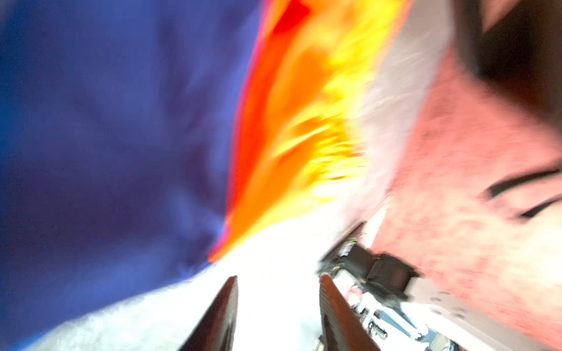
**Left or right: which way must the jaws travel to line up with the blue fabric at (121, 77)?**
Left

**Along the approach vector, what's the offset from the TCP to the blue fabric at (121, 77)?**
0.014 meters

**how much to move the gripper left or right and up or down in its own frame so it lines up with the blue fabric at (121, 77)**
0.053 meters left, 0.085 meters up

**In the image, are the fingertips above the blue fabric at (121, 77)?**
No

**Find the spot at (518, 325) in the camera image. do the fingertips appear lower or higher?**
Higher

